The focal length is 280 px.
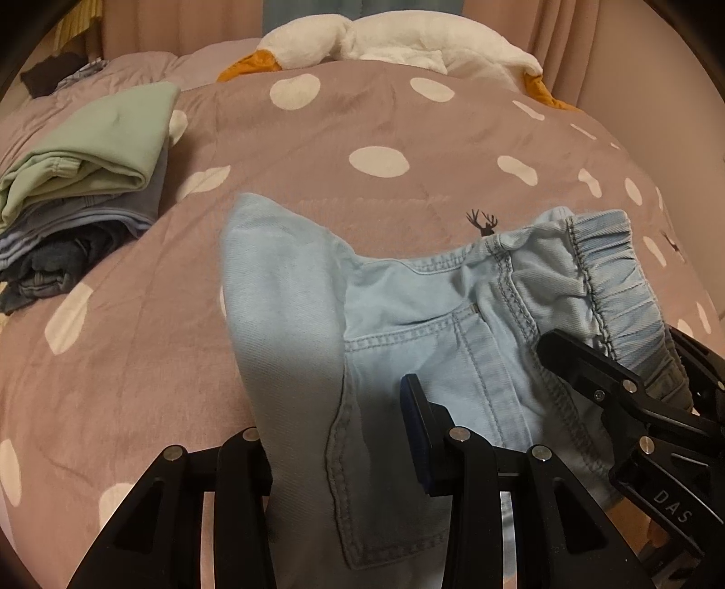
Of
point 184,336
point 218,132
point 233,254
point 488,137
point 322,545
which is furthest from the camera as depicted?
point 488,137

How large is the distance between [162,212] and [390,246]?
8.78 inches

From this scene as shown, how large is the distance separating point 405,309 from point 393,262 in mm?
26

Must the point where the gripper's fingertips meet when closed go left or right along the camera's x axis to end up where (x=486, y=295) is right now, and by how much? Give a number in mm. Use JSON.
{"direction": "right", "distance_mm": 65}

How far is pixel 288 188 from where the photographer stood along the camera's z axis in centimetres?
23.1

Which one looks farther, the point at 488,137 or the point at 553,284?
the point at 488,137

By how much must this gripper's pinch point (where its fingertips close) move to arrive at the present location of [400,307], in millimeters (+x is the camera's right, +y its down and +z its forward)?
(19, -37, 5)

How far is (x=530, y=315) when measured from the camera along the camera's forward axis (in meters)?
0.120

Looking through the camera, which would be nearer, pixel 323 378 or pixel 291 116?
pixel 323 378

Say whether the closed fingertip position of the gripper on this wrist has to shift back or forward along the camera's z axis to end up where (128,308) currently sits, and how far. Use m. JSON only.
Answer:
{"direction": "forward", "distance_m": 0.022}

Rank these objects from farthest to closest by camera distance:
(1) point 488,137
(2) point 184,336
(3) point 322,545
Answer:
1. (1) point 488,137
2. (2) point 184,336
3. (3) point 322,545

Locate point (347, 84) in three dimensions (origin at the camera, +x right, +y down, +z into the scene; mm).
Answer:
(-20, -300, 279)

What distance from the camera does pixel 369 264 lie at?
140mm

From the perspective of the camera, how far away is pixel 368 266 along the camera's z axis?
0.140 meters

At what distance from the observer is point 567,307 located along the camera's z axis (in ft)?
0.333

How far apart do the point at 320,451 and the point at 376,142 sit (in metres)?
0.322

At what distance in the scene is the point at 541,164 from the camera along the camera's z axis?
1.032ft

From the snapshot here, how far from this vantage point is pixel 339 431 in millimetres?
86

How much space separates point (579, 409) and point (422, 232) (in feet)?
0.555

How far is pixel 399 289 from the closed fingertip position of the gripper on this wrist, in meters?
0.050

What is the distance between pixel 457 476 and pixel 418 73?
477 millimetres

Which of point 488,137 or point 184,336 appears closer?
point 184,336

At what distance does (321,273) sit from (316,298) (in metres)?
0.013

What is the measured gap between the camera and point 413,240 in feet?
0.678

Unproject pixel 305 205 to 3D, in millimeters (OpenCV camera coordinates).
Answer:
(-48, -89, 219)

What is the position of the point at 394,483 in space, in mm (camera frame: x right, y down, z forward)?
(13, 71, 99)

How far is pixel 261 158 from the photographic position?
10.09 inches
